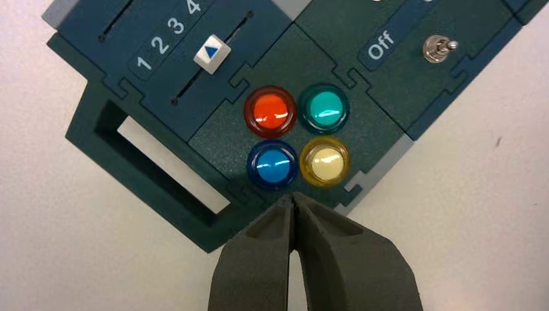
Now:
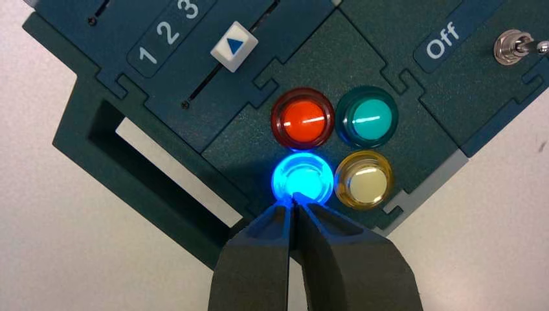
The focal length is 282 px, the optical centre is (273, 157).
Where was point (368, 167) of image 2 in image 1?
[327, 150]
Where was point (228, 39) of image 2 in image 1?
[206, 47]
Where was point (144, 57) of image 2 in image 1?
[141, 64]
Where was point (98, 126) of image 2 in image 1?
[103, 122]
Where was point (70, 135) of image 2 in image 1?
[80, 131]
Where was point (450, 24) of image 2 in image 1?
[386, 32]
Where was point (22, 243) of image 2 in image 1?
[31, 242]
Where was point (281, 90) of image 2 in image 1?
[251, 88]
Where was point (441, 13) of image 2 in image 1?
[377, 24]
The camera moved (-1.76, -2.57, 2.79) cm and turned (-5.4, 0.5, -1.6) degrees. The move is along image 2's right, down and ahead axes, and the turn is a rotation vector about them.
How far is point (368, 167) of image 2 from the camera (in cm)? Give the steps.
Match in image 1: (327, 150)
Lens distortion: small
With the camera's turn undone = (327, 150) rotated by (5.4, -0.5, 1.6) degrees = (325, 125)
Disparity in x = 325 - 368 = -43 px
Pixels from centre = 325 - 273 = 52 px
Depth = (focal length * move right - pixels from centre * move ahead) / disparity = (282 * (-1.76) - 52 * 2.79) / (-43) = (-496.32 - 145.08) / (-43) = -641.4 / (-43) = 14.9 cm
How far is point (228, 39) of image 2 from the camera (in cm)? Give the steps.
Match in image 1: (206, 47)
Lens distortion: small
With the camera's turn undone = (206, 47) rotated by (5.4, -0.5, 1.6) degrees = (204, 13)
Disparity in y = 13 - 39 = -26 px
Pixels from centre = 13 - 157 = -144 px
Depth = (focal length * move down - pixels from centre * move ahead) / disparity = (282 * (-2.57) - (-144) * 2.79) / (-26) = (-724.74 - (-401.76)) / (-26) = -322.98 / (-26) = 12.4 cm
